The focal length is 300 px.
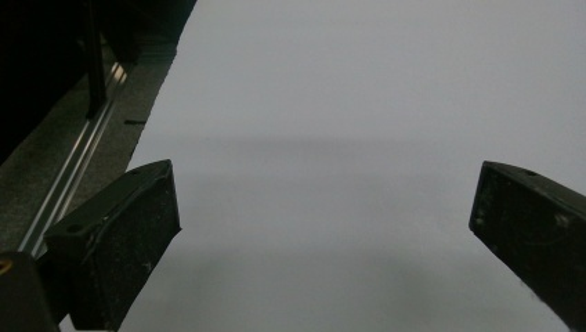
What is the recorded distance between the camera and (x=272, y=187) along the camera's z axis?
0.158 meters

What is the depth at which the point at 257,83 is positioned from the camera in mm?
207

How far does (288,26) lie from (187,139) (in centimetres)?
13.3

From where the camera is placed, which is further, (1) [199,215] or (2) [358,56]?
(2) [358,56]

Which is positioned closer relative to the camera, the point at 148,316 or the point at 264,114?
the point at 148,316

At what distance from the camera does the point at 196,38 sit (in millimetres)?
241

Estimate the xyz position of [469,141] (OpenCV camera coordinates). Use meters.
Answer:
(0.101, -0.014, 0.172)

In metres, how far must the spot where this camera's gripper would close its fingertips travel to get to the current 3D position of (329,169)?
0.053

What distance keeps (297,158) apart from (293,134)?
0.058 ft

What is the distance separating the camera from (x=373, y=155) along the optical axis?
16.8 cm

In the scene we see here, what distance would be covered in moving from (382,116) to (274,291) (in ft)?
0.392

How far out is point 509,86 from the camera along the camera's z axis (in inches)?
7.80

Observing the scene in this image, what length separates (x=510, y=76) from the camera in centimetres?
20.4

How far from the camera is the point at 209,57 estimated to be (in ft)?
0.741

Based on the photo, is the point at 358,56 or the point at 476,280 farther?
the point at 358,56

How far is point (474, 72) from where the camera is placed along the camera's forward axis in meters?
0.208

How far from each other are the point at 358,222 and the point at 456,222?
47mm

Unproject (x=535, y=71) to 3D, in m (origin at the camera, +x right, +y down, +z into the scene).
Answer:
(0.168, -0.066, 0.206)

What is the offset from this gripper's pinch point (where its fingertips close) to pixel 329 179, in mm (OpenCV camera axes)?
(9, 5, 48)

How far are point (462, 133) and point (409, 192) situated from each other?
5.6cm

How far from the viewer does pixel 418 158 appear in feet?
0.545

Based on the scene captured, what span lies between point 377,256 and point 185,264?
0.087 meters

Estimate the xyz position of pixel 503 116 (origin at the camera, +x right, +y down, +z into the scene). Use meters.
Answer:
(0.129, -0.030, 0.182)

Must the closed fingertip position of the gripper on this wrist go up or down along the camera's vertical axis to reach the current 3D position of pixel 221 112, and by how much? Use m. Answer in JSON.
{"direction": "up", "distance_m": 0.036}

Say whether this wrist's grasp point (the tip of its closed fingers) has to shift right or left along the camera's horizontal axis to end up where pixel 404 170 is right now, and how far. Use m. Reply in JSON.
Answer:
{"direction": "right", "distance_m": 0.050}
